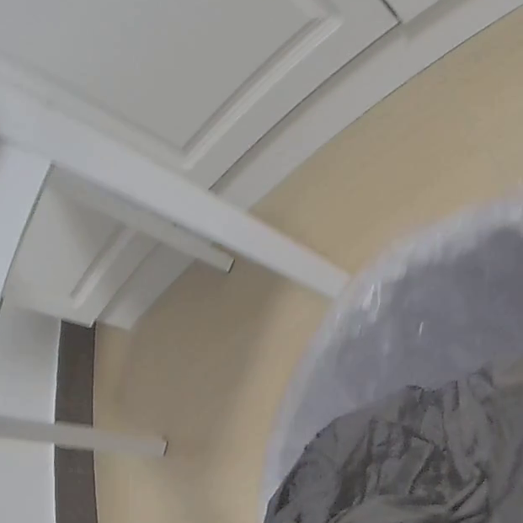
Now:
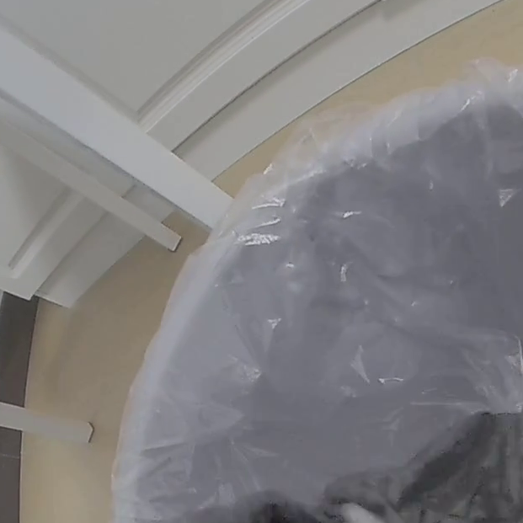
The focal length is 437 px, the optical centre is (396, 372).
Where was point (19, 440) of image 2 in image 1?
[91, 456]
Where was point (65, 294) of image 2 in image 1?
[123, 317]
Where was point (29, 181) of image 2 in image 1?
[84, 220]
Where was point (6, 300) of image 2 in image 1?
[65, 327]
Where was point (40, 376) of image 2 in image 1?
[107, 394]
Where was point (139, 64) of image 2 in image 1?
[179, 106]
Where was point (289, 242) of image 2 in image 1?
[381, 321]
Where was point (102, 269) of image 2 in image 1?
[158, 292]
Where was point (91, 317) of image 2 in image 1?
[152, 338]
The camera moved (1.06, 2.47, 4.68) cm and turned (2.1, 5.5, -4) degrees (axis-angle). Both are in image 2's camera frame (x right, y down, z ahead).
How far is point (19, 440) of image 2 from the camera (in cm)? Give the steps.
Same point in image 1: (91, 456)
Lens distortion: too large to triangulate
Depth ~ 73.8 cm
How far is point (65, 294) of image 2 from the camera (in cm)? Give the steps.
Same point in image 1: (123, 317)
Lens distortion: too large to triangulate
Depth ~ 72.8 cm
